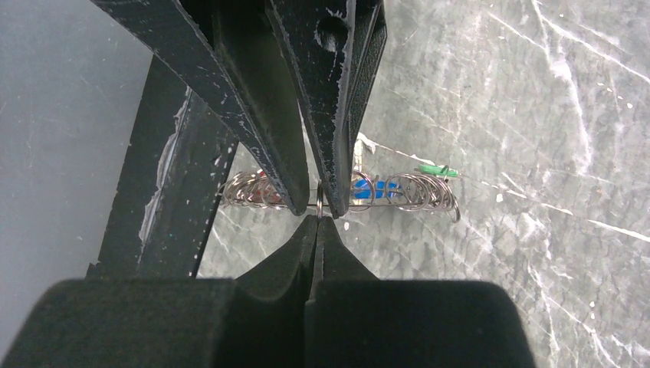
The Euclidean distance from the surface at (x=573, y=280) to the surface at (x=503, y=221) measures 79 millimetres.
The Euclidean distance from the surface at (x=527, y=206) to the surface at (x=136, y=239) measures 400 millimetres.
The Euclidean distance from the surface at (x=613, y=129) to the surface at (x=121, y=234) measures 494 millimetres.
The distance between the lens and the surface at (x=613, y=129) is 280 millimetres.
